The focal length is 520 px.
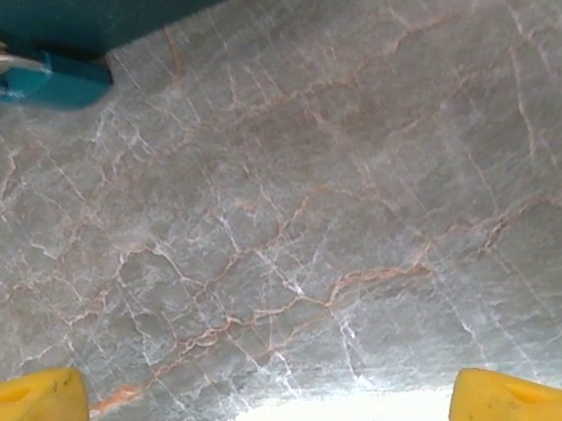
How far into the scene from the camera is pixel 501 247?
0.432ft

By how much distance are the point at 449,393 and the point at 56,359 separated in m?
0.142

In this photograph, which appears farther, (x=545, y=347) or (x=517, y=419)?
(x=545, y=347)

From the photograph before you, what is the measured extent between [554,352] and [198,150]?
11.2cm

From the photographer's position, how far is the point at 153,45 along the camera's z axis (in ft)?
0.525

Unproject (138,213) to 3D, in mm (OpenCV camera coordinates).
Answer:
(-47, 1, 172)

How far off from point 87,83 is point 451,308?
0.125 metres

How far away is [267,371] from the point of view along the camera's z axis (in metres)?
0.162

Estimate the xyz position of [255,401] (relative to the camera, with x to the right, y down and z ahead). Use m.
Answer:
(-0.008, 0.061, 0.166)

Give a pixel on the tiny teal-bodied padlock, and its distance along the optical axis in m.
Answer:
[56,83], 0.150 m

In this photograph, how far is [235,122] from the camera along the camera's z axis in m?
0.154

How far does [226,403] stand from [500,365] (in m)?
0.085

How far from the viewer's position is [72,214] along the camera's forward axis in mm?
182

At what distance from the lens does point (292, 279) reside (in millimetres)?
154

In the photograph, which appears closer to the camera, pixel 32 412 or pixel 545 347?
pixel 32 412

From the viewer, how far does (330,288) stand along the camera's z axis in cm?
15.1

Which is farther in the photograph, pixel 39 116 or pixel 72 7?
pixel 39 116

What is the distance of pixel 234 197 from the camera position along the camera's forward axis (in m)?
0.158
